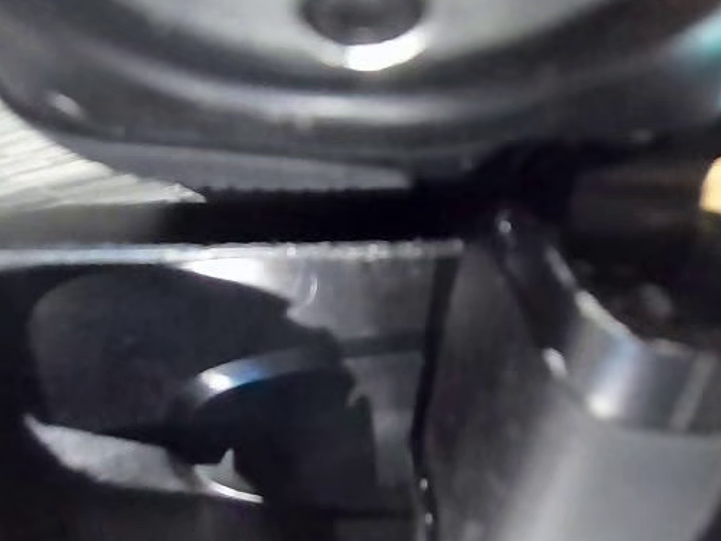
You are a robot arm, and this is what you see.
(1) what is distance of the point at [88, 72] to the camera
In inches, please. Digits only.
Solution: 2.5
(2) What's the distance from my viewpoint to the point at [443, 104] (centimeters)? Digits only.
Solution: 5.9
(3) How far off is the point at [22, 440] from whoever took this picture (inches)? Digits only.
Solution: 4.7
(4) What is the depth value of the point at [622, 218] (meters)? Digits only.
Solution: 0.047
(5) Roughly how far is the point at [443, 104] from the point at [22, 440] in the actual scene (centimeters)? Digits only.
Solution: 14.2
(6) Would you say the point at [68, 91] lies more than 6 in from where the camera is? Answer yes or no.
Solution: no
